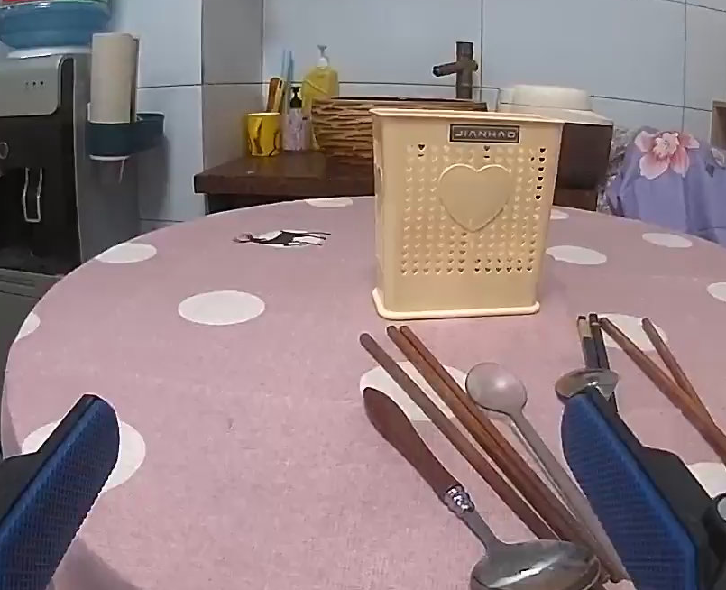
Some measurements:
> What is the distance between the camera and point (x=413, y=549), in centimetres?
20.7 cm
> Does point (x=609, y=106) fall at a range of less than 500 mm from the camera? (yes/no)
no
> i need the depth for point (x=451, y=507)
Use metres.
0.229 m
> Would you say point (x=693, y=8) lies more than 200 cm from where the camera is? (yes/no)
no
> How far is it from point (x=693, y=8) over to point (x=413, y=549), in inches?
62.4 in
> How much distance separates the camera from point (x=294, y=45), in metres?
1.370 m
